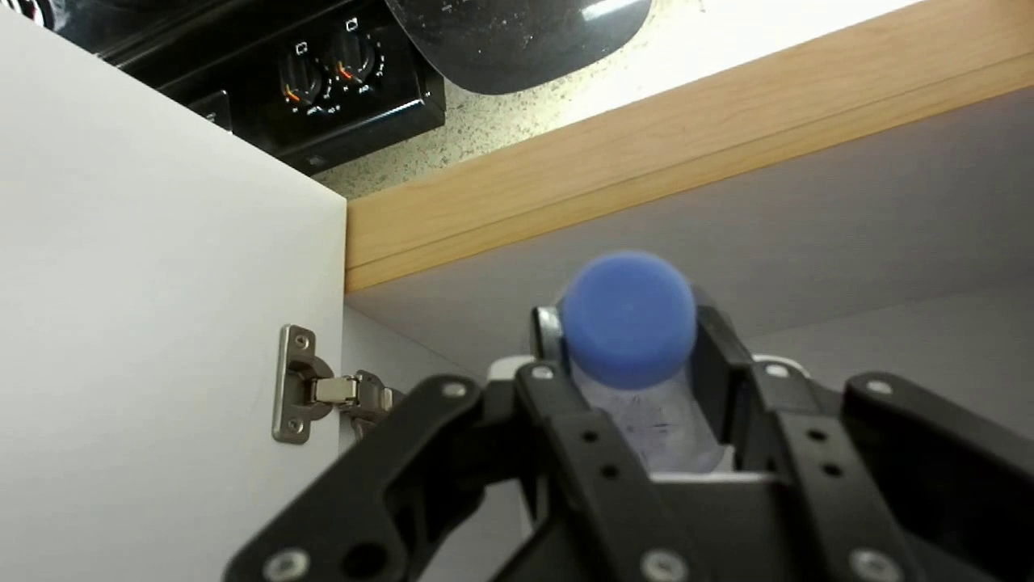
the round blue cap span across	35 millimetres.
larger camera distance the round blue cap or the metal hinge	The metal hinge.
